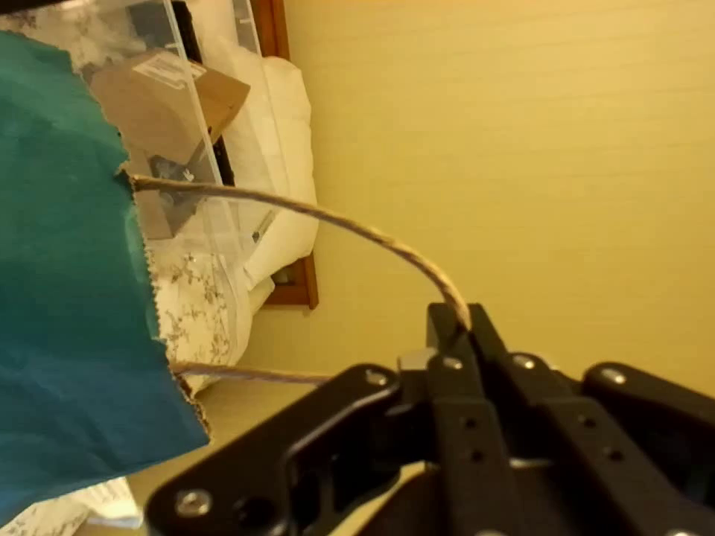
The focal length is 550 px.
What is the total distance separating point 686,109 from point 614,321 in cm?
64.1

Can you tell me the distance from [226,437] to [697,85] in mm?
1630

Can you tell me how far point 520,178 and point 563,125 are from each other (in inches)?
7.52

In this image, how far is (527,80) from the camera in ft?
5.311

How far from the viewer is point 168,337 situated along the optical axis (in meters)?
1.230

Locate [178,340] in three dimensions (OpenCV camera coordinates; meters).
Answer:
(-0.411, 0.167, 1.257)

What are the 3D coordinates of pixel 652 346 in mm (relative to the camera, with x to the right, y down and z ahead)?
(895, 239, 1650)

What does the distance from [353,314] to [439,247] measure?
378mm

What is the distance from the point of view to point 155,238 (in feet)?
3.766

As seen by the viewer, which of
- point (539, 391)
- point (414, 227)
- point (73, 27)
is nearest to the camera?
point (539, 391)

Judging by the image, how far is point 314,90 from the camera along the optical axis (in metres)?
1.772

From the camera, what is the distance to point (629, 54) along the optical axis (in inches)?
60.71

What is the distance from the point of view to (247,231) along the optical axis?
47.42 inches

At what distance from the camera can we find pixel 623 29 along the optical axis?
1536 mm

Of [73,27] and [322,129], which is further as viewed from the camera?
[322,129]

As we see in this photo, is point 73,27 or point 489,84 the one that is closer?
point 73,27

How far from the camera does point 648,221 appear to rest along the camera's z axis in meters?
1.595
